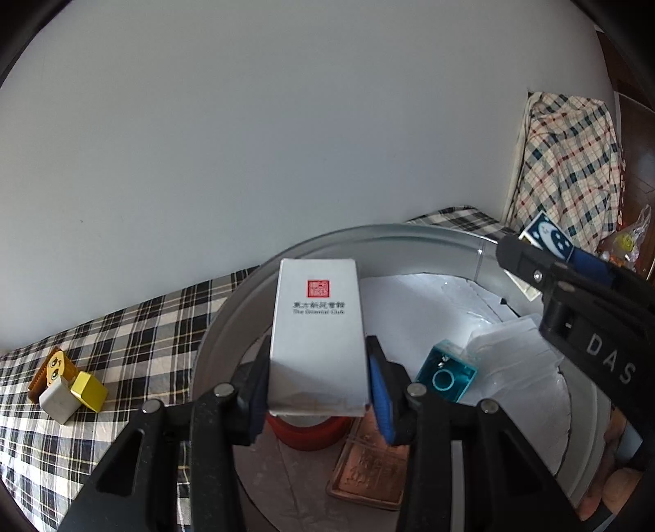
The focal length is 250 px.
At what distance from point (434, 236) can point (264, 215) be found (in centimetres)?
19.8

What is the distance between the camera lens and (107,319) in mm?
254

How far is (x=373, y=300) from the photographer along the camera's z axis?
9.10 inches

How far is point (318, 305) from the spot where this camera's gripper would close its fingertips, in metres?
0.028

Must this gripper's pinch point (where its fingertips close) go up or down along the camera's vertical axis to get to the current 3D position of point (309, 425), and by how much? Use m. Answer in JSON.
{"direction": "down", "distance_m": 0.044}

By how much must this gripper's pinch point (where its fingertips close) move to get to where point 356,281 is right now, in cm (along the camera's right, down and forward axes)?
(1.8, -3.4, -0.7)

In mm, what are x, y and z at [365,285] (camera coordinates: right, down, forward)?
(45, 6, 248)

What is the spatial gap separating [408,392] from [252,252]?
10.92 inches

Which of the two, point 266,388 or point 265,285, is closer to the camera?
point 266,388

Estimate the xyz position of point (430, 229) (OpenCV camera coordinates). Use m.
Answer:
(0.106, -0.048, 0.220)

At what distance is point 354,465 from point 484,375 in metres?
0.103

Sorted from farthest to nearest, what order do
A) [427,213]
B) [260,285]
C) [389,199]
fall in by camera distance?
[427,213], [389,199], [260,285]

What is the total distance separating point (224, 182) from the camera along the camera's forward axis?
0.259 m

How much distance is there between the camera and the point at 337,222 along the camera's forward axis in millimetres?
338

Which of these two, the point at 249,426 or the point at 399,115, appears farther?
the point at 399,115

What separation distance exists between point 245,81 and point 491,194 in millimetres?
508

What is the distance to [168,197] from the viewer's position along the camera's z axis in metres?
0.242

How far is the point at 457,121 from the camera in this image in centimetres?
31.0

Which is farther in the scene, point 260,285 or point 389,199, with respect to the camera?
point 389,199

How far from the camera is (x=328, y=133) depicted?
10.57 inches

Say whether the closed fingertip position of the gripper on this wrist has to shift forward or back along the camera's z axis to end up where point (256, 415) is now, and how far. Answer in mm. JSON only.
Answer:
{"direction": "back", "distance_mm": 56}

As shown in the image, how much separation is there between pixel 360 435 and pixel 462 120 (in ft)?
1.522

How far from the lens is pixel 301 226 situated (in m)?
0.322

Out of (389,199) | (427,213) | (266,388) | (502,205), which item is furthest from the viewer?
(502,205)

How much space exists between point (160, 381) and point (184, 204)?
7.71 inches

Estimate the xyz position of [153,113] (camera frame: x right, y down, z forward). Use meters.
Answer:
(-0.185, -0.185, 0.184)

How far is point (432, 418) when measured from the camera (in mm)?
61
